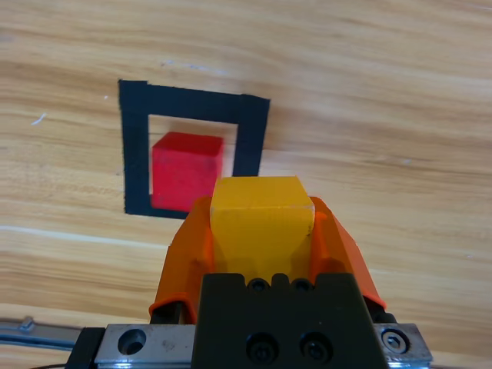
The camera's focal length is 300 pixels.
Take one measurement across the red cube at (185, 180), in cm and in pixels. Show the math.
True span ≈ 5.3 cm
Opposite edges: (183, 211), (188, 134)
Span in the image = sqrt((188 - 183)^2 + (211 - 134)^2) = 77 px
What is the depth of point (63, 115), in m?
0.211
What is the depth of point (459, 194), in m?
0.228
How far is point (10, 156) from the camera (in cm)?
22.5
